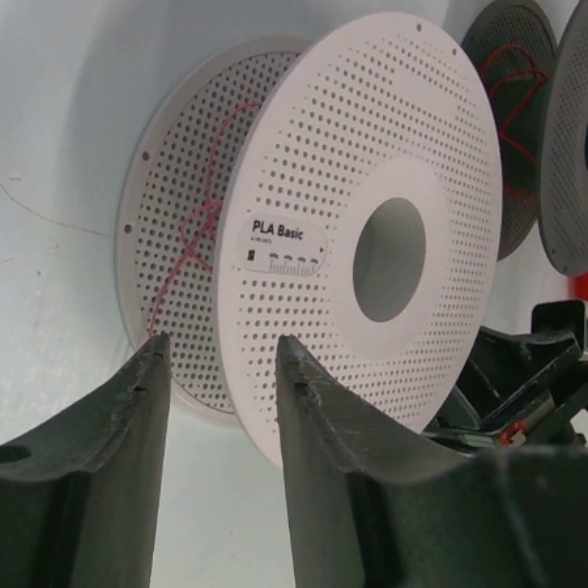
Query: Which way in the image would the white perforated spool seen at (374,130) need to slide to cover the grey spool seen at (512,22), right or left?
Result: right
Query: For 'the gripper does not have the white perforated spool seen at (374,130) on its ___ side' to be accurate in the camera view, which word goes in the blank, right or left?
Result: left
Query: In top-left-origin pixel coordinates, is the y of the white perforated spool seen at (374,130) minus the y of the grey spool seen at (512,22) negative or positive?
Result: positive
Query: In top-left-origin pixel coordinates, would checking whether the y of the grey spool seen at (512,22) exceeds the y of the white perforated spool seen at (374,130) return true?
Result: no
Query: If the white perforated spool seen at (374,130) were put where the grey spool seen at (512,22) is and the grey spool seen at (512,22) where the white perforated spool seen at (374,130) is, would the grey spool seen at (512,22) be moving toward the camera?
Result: yes
